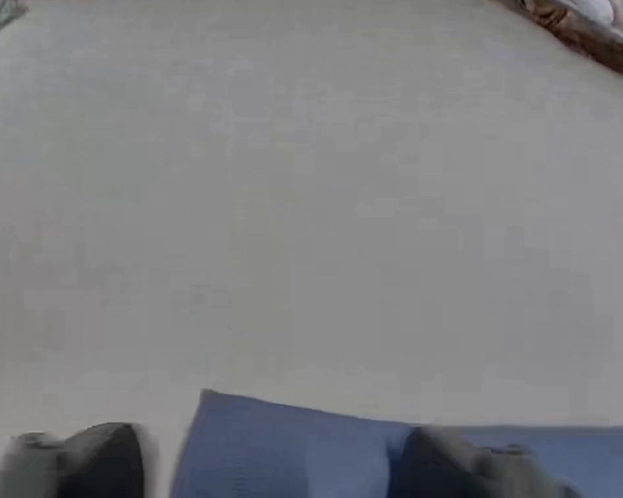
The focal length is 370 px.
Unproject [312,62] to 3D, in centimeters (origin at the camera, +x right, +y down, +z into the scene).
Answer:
(0.3, -17.5, 32.2)

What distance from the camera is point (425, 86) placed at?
1.040 ft

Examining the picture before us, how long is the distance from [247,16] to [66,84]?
0.767ft

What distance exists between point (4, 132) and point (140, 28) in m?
0.228

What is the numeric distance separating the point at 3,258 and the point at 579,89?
0.660 m

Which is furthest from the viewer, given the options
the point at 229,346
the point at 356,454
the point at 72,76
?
the point at 72,76

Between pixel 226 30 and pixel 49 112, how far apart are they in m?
0.214

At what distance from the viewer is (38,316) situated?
0.470 ft

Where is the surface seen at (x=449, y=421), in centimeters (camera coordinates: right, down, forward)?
(5.8, 7.0, 13.6)

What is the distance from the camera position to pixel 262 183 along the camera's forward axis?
21.1 centimetres

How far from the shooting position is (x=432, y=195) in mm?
220

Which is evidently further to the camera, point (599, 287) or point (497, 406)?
point (599, 287)

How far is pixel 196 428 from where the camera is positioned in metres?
0.124

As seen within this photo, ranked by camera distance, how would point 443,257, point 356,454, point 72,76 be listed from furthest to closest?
point 72,76
point 443,257
point 356,454

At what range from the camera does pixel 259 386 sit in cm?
13.9

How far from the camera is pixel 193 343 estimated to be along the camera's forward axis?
14.7 centimetres

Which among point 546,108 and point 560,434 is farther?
point 546,108

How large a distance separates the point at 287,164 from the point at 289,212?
0.041 meters

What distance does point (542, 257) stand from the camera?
20.0 cm

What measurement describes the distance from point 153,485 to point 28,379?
73 millimetres

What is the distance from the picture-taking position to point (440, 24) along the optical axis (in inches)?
18.52

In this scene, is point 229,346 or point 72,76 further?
point 72,76

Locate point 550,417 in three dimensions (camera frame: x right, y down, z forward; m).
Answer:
(0.113, 0.076, 0.139)
